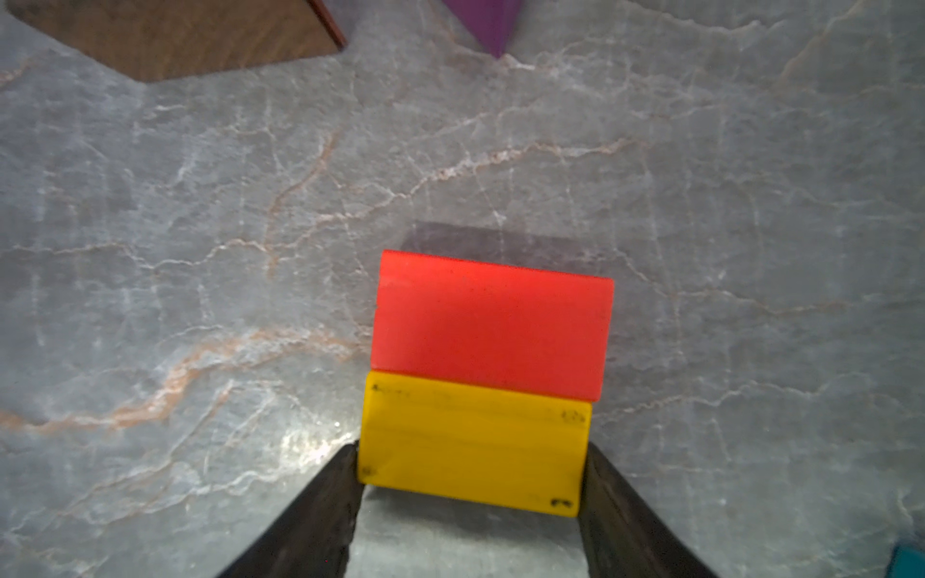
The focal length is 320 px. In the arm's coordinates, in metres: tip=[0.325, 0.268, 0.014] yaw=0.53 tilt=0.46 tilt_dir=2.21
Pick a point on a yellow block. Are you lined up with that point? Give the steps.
Yellow block: pixel (473, 440)
Where the gripper would land: (464, 468)
Offset right in the picture ≈ 0.003 m
Offset up in the picture ≈ 0.015 m
Picture right, in the arm's axes = (cos(yaw), sin(yaw)) = (cos(0.53), sin(0.53)) = (0.863, 0.506)
Picture up, in the arm's axes = (-sin(yaw), cos(yaw)) = (-0.506, 0.863)
Move = offset right × picture right + offset up × picture up = 0.003 × (0.863, 0.506) + 0.015 × (-0.506, 0.863) = (-0.005, 0.014) m
Goal = tip + move = (0.325, 0.268) + (-0.005, 0.014) = (0.320, 0.282) m
Length of the move = √((-0.005)² + 0.014²) = 0.015 m
Lined up (within 0.02 m)? 0.015 < 0.02, so yes
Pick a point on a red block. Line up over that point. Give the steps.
Red block: pixel (494, 324)
Where the gripper would land: (464, 468)
Offset right in the picture ≈ 0.008 m
Offset up in the picture ≈ 0.042 m
Picture right, in the arm's axes = (cos(yaw), sin(yaw)) = (cos(0.53), sin(0.53)) = (0.863, 0.506)
Picture up, in the arm's axes = (-sin(yaw), cos(yaw)) = (-0.506, 0.863)
Move = offset right × picture right + offset up × picture up = 0.008 × (0.863, 0.506) + 0.042 × (-0.506, 0.863) = (-0.014, 0.040) m
Goal = tip + move = (0.325, 0.268) + (-0.014, 0.040) = (0.311, 0.308) m
Length of the move = √((-0.014)² + 0.040²) = 0.042 m
Lined up to begin with (within 0.02 m)? 0.042 ≥ 0.02, so no
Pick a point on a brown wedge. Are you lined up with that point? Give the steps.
Brown wedge: pixel (175, 33)
Where the gripper would land: (464, 468)
Offset right in the picture ≈ -0.075 m
Offset up in the picture ≈ 0.111 m
Picture right, in the arm's axes = (cos(yaw), sin(yaw)) = (cos(0.53), sin(0.53)) = (0.863, 0.506)
Picture up, in the arm's axes = (-sin(yaw), cos(yaw)) = (-0.506, 0.863)
Move = offset right × picture right + offset up × picture up = -0.075 × (0.863, 0.506) + 0.111 × (-0.506, 0.863) = (-0.121, 0.058) m
Goal = tip + move = (0.325, 0.268) + (-0.121, 0.058) = (0.204, 0.326) m
Length of the move = √((-0.121)² + 0.058²) = 0.134 m
Lined up (within 0.02 m)? 0.134 ≥ 0.02, so no
